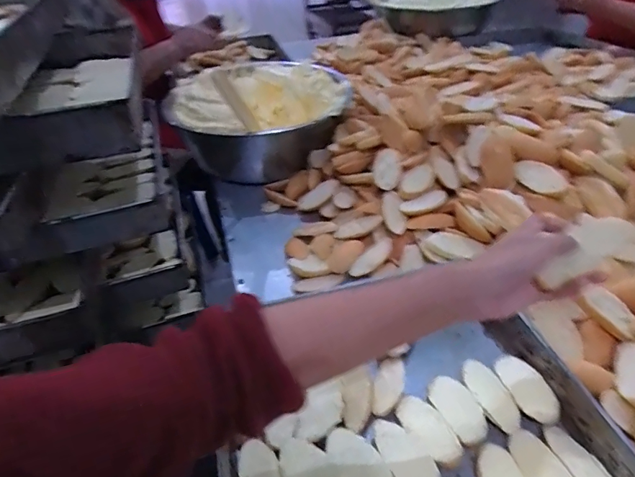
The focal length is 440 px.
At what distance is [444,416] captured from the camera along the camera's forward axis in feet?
1.579

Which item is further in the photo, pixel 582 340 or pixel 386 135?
pixel 386 135

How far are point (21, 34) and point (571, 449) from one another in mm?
723

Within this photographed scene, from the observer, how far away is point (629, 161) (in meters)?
0.663

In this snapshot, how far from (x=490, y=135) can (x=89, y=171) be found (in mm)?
617

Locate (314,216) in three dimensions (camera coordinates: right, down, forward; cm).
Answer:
(-0.6, -4.0, 80.2)

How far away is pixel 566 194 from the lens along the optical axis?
628 mm

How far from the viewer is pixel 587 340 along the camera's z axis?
0.502m

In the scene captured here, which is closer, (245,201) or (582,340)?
(582,340)

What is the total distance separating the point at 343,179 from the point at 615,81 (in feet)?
2.462

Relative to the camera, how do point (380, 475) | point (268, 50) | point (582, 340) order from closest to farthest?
point (380, 475) < point (582, 340) < point (268, 50)

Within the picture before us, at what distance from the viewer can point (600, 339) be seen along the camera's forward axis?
500 mm

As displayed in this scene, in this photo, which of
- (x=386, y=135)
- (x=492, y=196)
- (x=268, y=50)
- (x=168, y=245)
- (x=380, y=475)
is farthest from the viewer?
(x=268, y=50)

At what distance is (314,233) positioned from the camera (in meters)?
0.722

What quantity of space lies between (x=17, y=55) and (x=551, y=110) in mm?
858

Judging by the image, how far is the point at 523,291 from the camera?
395 mm

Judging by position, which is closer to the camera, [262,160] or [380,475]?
[380,475]

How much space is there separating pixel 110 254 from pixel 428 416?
50.5cm

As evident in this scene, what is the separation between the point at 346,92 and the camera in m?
0.885

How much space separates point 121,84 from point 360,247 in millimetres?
428

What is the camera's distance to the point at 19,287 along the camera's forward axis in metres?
0.546

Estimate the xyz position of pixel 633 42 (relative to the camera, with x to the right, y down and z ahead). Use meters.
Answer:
(0.837, -0.519, 1.169)

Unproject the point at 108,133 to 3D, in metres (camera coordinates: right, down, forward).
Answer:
(-0.217, -0.109, 0.459)
